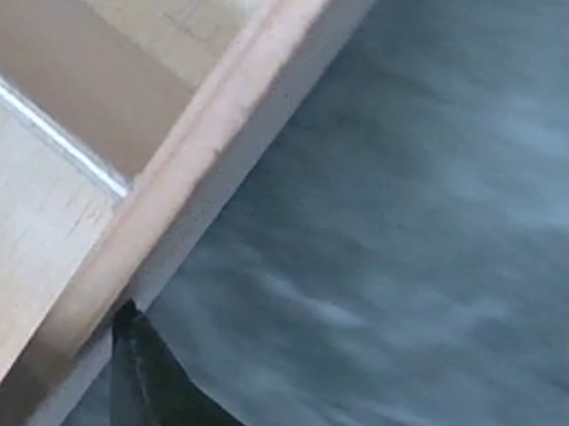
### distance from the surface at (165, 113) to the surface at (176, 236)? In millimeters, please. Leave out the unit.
24

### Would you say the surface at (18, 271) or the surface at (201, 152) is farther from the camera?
surface at (18, 271)

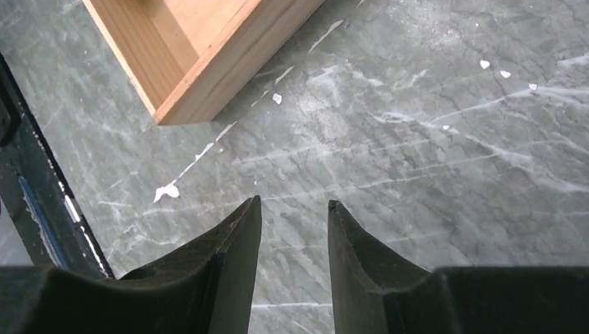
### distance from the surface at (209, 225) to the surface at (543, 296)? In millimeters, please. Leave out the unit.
271

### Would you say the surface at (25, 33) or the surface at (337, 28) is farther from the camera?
surface at (25, 33)

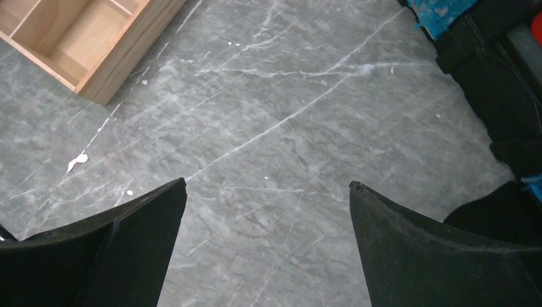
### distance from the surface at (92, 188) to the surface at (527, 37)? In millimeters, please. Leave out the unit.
467

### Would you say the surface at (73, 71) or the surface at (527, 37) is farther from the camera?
surface at (73, 71)

